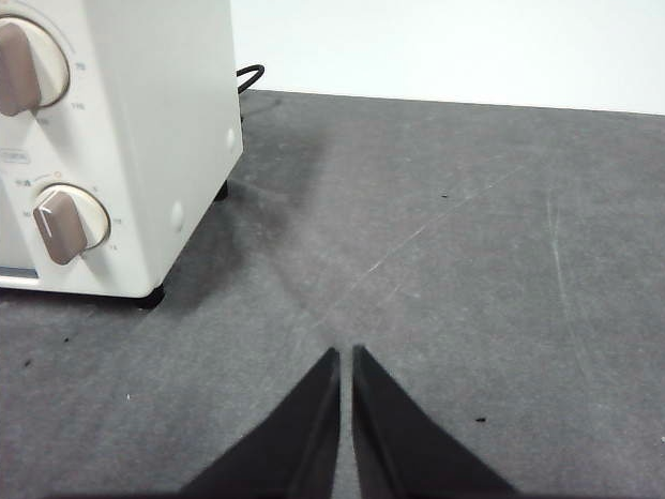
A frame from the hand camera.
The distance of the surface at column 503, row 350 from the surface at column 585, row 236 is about 6.4 inches.
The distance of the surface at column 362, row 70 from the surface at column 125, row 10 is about 18.7 inches.
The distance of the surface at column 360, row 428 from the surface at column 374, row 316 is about 8.0 inches.
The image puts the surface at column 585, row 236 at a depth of 15.2 inches.
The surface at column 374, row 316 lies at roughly 11.9 inches from the camera.
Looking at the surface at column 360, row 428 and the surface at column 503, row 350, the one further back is the surface at column 503, row 350.
